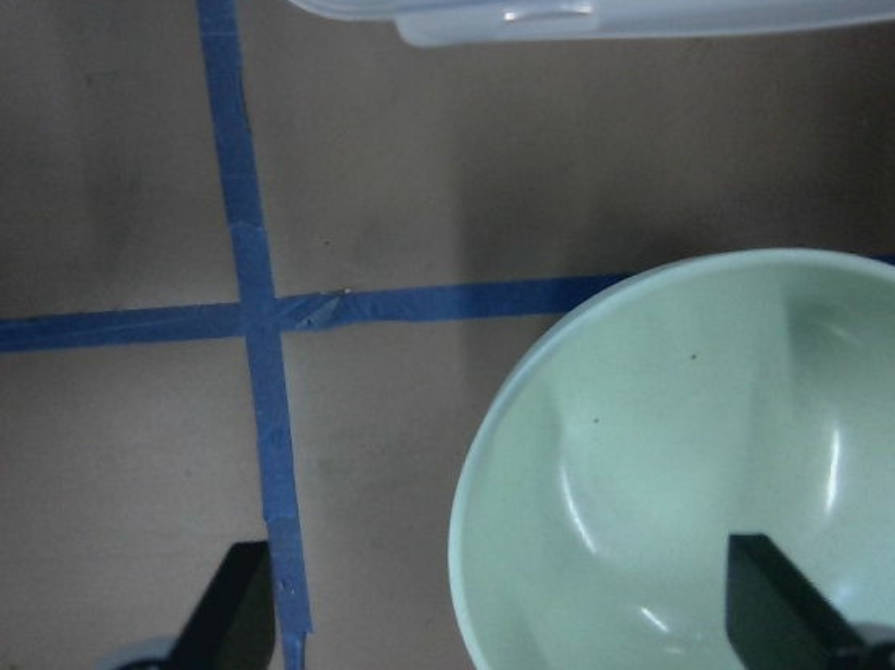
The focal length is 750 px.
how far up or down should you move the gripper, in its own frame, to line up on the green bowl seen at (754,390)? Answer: up by 0.024 meters
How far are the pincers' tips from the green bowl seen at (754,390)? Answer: ~0.093 meters
